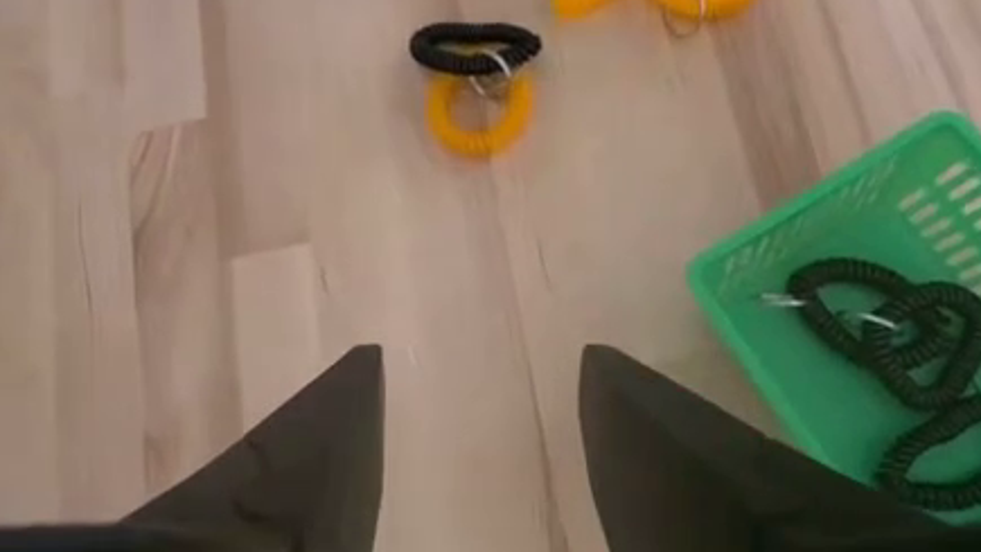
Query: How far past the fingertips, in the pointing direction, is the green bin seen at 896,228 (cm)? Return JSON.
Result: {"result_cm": 19.0}
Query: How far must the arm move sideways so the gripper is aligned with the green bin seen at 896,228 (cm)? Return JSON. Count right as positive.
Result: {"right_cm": 18.9}
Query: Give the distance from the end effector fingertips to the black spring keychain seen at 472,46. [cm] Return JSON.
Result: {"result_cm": 27.9}
